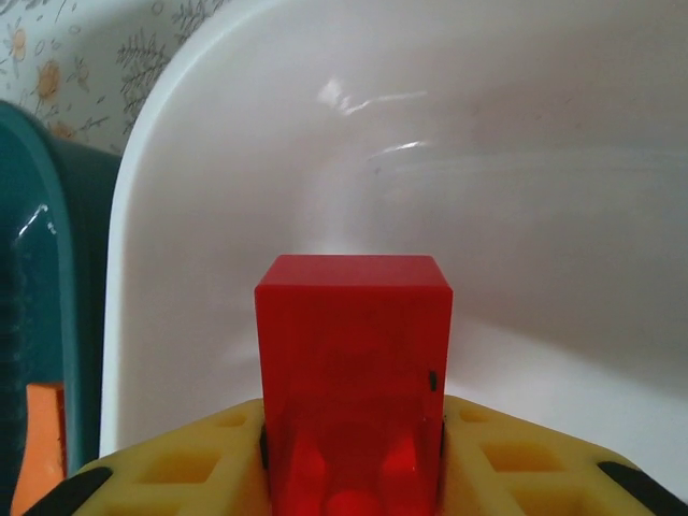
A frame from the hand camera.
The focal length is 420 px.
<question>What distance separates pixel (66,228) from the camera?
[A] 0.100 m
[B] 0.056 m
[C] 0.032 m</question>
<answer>[A]</answer>
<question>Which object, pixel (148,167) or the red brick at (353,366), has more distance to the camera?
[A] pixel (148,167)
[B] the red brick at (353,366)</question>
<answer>[A]</answer>
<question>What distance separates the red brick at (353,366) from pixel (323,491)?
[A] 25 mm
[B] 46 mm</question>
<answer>[A]</answer>
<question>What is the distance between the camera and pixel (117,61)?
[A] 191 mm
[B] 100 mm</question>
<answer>[A]</answer>
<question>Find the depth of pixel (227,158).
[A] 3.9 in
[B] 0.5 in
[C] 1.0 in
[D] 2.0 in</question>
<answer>[A]</answer>
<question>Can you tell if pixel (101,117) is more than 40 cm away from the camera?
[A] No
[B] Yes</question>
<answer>[A]</answer>
